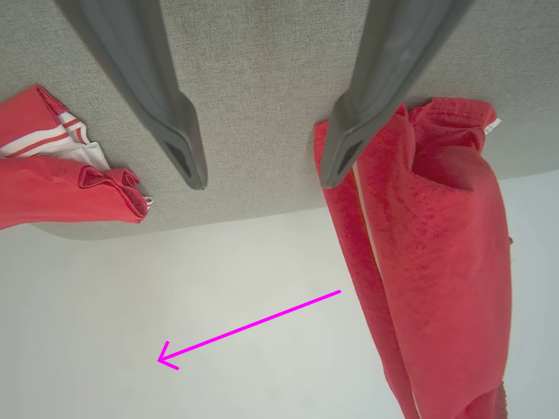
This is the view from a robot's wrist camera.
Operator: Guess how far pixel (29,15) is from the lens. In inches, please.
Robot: 6.0
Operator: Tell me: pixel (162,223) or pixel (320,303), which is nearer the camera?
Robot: pixel (162,223)
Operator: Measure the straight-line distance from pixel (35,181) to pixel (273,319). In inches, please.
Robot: 17.0
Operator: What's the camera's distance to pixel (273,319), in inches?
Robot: 20.9
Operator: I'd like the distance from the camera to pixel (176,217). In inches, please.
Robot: 15.9
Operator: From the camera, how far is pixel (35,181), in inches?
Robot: 8.8
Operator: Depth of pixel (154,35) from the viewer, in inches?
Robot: 2.4
